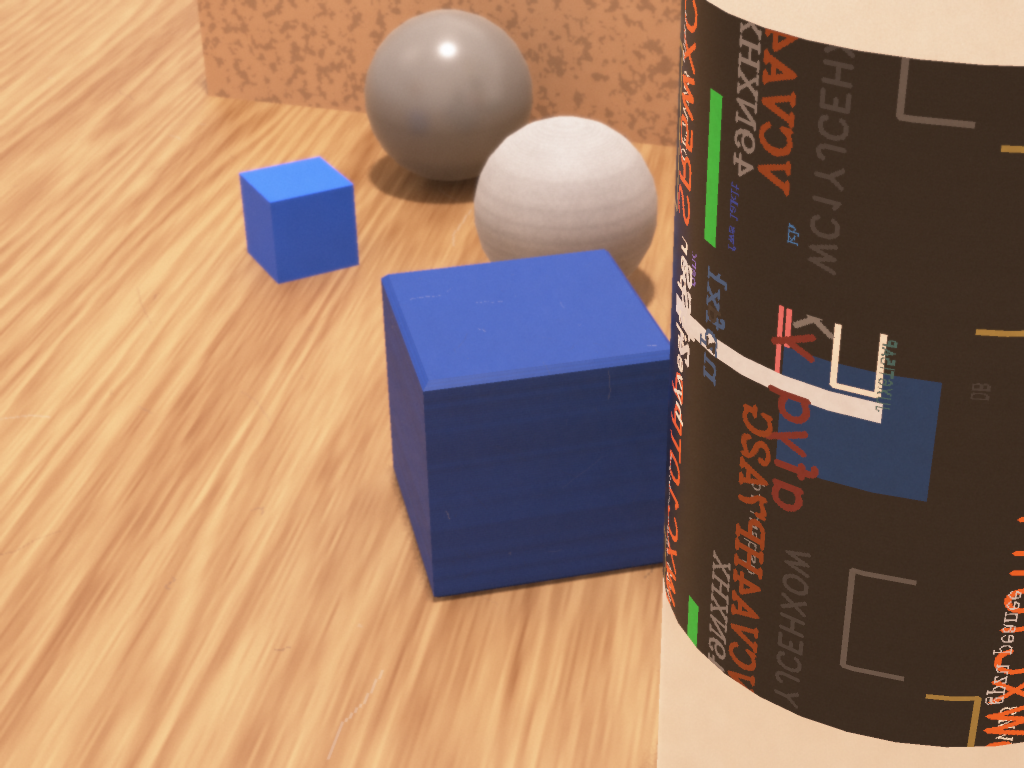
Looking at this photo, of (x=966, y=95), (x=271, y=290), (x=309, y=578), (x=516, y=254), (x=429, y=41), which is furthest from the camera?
(x=429, y=41)

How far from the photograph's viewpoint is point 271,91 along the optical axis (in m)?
0.471

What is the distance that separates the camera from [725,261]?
16.2 centimetres

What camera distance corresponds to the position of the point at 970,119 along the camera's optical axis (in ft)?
0.455

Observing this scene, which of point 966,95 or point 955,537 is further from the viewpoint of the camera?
point 955,537

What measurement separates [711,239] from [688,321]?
1.2cm

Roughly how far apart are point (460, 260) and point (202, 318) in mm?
62

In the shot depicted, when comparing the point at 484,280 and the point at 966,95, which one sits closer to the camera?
the point at 966,95

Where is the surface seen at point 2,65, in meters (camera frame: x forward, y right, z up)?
(0.508, -0.160, 0.100)

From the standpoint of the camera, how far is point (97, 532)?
0.281 metres

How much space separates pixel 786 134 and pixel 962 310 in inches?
0.90

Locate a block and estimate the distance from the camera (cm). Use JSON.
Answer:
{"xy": [527, 419], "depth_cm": 24.9}

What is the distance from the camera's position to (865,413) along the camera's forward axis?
15.6 centimetres

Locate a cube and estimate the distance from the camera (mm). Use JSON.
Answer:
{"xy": [299, 219], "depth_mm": 362}

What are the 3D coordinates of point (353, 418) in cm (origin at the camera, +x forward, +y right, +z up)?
(31.3, -3.1, -0.7)

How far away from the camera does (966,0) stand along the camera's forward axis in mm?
134

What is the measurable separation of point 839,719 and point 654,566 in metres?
0.096

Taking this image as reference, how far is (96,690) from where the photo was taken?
0.244 metres

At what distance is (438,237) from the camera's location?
1.270 ft
